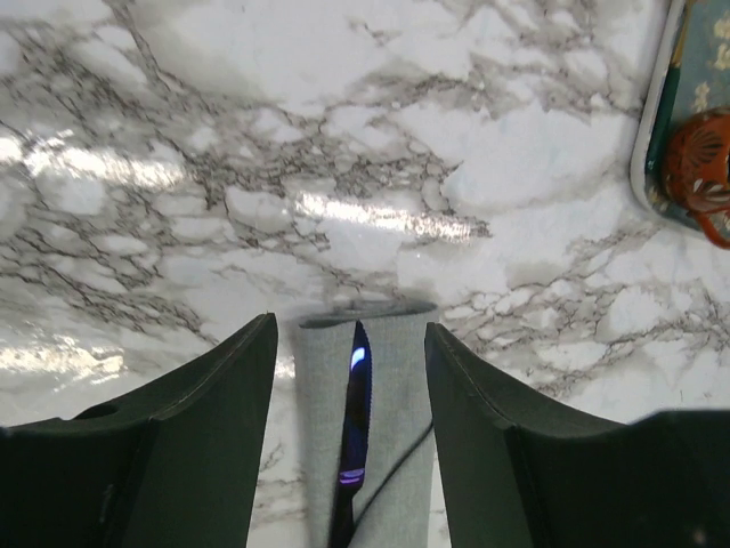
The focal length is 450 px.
[request] What depth would a depth sensor at the camera report for the spot at pixel (104, 214)? No need to be exact.
[reply] 234 millimetres
[request] Figure out whether the spot at pixel (548, 31) or the spot at pixel (143, 119) is nearer the camera.
[reply] the spot at pixel (143, 119)
[request] Distance of the spot at pixel (45, 82) from the lens? No need to be exact.
[reply] 216 millimetres
[request] i need the depth for the spot at pixel (668, 62)
No need to be exact.
[reply] 344 millimetres
[request] What is the depth value of the spot at pixel (103, 154)? No need to be exact.
[reply] 230 millimetres
[request] In this picture, how far from the camera is the spot at pixel (288, 39)? No need to be exact.
[reply] 253 millimetres
